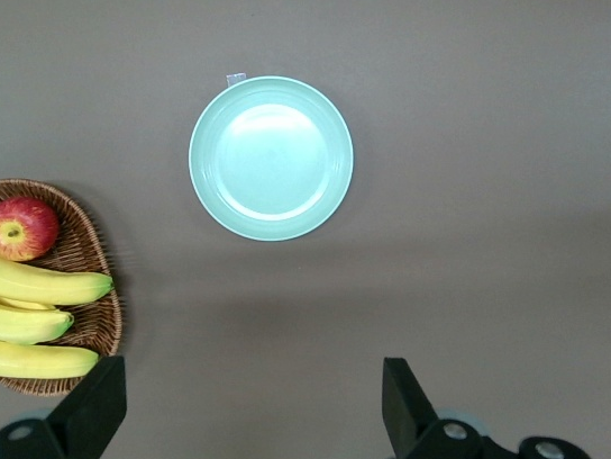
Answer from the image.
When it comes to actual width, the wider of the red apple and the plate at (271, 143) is the plate.
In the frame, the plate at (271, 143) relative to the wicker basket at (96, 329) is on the right.
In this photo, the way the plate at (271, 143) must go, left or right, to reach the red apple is left.
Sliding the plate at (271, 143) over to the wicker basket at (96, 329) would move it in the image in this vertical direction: down.
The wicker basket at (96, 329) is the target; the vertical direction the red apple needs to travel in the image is down.
